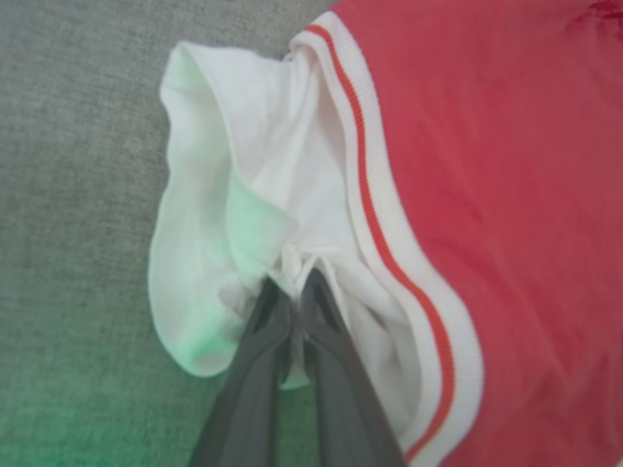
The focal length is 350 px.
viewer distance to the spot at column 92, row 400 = 7.4 centimeters
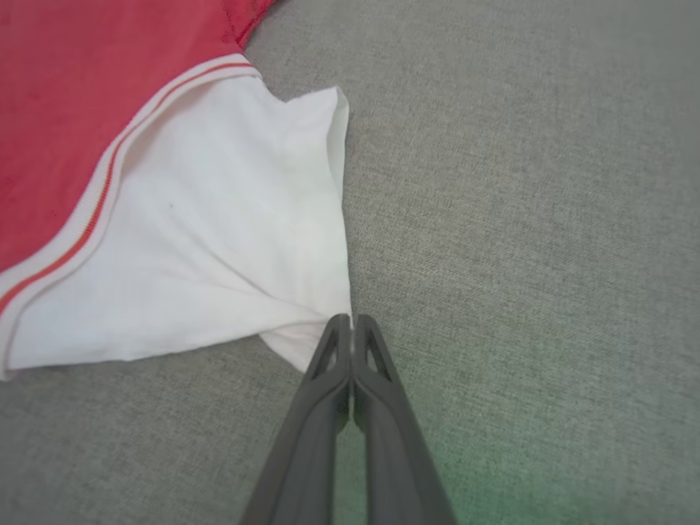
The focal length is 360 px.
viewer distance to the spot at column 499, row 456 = 9.9 centimeters
